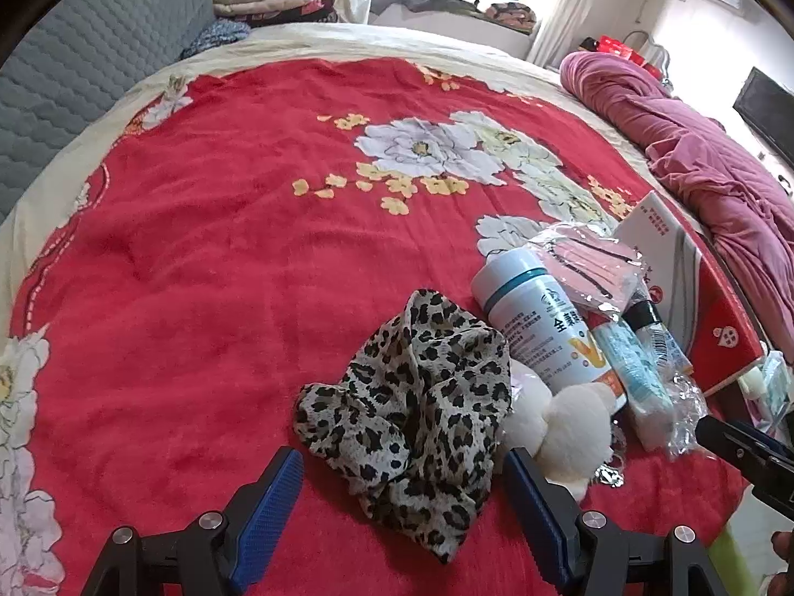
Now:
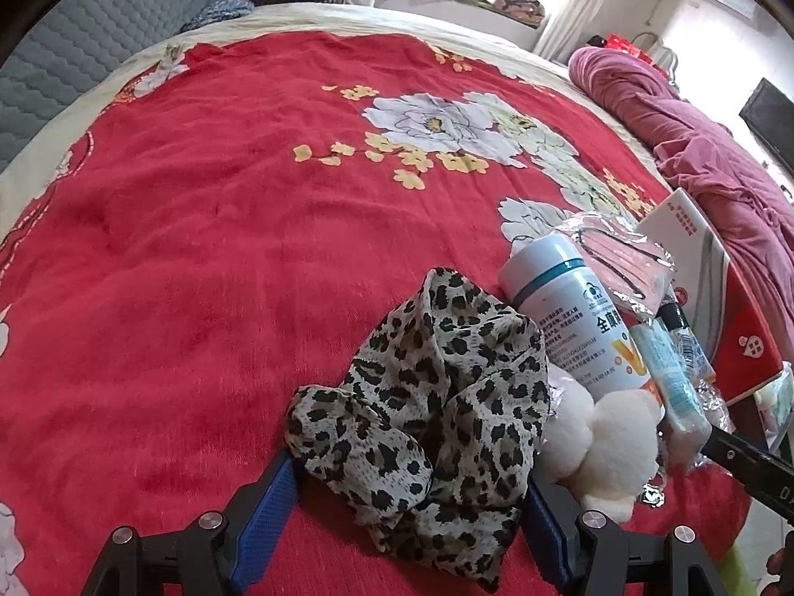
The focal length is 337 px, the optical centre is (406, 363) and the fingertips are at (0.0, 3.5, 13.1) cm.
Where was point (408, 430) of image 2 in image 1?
[391, 420]
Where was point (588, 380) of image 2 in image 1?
[548, 374]
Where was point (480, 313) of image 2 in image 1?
[455, 326]
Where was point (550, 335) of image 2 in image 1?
[514, 337]
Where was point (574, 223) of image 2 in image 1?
[547, 234]
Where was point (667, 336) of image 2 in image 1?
[625, 331]
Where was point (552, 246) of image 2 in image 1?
[516, 258]
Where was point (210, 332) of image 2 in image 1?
[229, 345]
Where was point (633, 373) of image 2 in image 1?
[590, 365]
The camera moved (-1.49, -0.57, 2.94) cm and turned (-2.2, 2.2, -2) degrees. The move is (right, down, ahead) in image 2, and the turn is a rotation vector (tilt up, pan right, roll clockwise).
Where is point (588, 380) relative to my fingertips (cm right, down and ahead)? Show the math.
Match in image 1: (548, 374)
Lens distortion: too large to triangulate
Depth by eye ≈ 13.7 cm
Right of the camera ≈ 8.3 cm
Down from the camera ≈ 0.8 cm
Offset = (right, down, depth) - fingertips = (8.3, 0.8, 13.7) - (0.0, 3.5, 13.1) = (8.3, -2.7, 0.6) cm
Between the fingers? no
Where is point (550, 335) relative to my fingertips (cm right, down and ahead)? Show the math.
Match in image 1: (514, 337)
Lens distortion: too large to triangulate
Depth by eye ≈ 14.8 cm
Right of the camera ≈ 6.8 cm
Down from the camera ≈ -1.3 cm
Offset = (right, down, depth) - fingertips = (6.8, -1.3, 14.8) - (0.0, 3.5, 13.1) = (6.8, -4.8, 1.7) cm
Between the fingers? no
